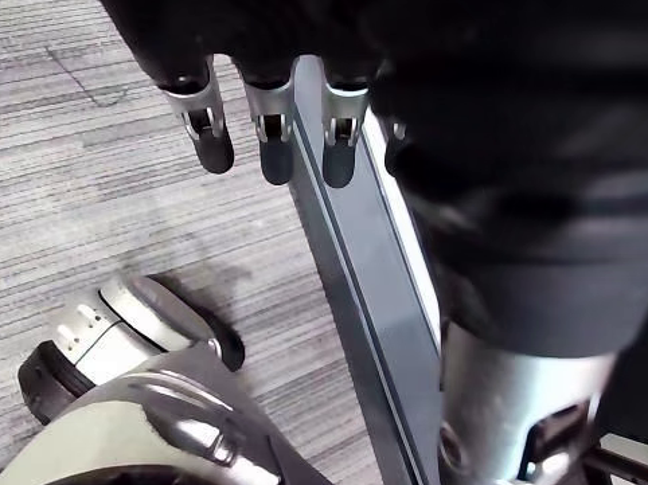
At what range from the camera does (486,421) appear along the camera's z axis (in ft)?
0.291

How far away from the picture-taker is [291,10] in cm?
7.7

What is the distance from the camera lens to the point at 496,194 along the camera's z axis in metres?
0.062

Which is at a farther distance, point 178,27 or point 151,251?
point 151,251

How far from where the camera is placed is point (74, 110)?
565 millimetres

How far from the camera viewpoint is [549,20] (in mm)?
50

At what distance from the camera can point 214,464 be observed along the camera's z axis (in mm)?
128

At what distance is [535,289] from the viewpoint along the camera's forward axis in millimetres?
67

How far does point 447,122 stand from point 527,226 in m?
0.020

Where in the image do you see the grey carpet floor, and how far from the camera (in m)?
(16,141), 0.538 m

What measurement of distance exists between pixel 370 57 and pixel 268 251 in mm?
527

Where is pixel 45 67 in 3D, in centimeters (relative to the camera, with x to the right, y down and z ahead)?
(-37.2, -23.2, 56.3)

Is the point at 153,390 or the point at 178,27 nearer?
the point at 178,27

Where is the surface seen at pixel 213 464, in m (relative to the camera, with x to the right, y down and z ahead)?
(-0.036, 0.072, 0.128)

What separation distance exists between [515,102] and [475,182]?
0.49 inches

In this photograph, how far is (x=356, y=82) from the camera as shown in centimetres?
13.5

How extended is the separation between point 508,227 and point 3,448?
0.647 metres

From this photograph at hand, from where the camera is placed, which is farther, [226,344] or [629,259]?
[226,344]
